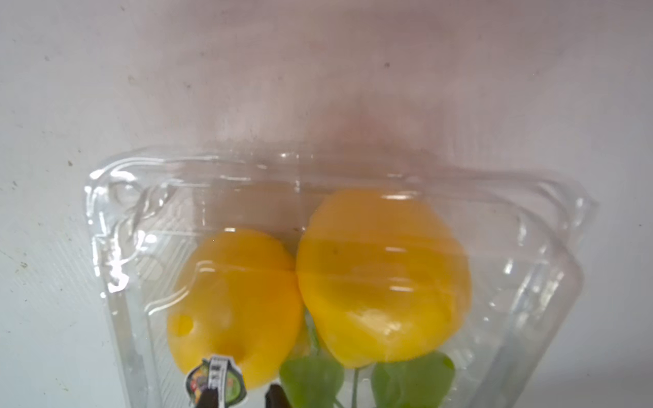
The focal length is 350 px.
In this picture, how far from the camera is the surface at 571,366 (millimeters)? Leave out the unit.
227
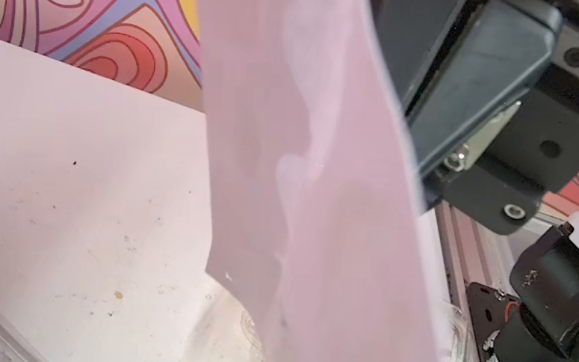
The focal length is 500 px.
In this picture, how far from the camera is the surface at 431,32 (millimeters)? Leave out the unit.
122
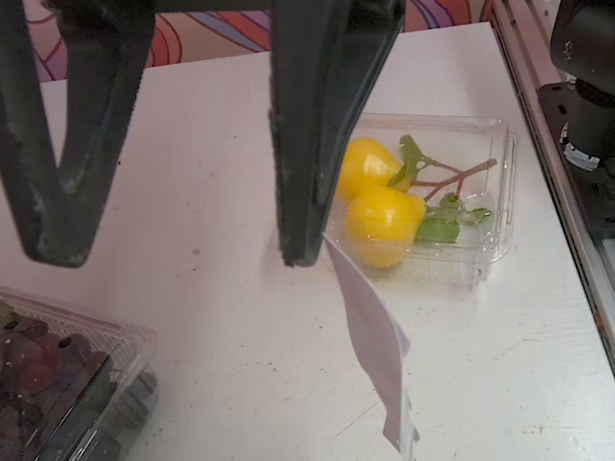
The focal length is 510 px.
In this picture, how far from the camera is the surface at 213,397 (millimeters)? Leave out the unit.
382
